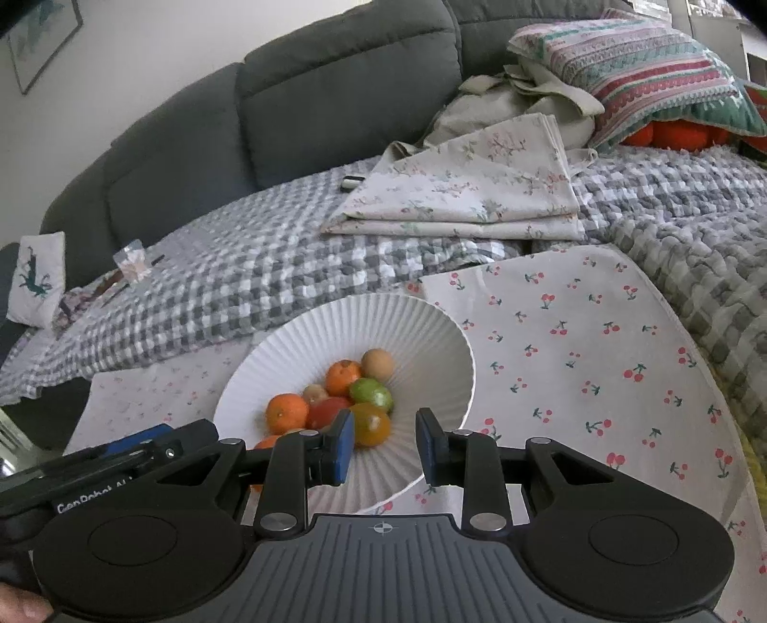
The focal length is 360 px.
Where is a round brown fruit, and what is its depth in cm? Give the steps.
Pixel: (377, 362)
Opposite edges: (362, 359), (393, 370)
Size in pixels = sqrt((393 - 362)^2 + (370 - 359)^2) = 33 px
True size ≈ 2.6 cm
Depth = focal length * true size / size in pixels = 360 * 2.6 / 33 = 28.4 cm
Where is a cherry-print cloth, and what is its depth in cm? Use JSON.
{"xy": [584, 358], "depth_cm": 23.7}
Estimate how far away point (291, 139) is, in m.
0.758
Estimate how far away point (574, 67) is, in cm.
36.7
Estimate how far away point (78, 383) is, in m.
0.509
